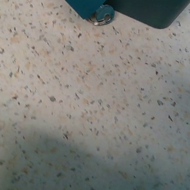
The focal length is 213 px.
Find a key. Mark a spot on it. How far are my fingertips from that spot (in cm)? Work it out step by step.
Where the fingertips would meet: pixel (94, 159), depth ≈ 9.3 cm
Key: pixel (102, 16), depth ≈ 14.7 cm
Forward = object depth - fingertip depth = 14.7 - 9.3 = 5.4 cm
Right of the fingertips ≈ 0.6 cm
Down from the fingertips ≈ -8.0 cm
Straight-line distance = √(forward² + right² + down²) = √(5.4² + 0.6² + (-8.0)²) = 9.7 cm
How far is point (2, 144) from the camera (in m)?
0.12
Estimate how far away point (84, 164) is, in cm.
12.6
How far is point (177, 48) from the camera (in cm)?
15.6
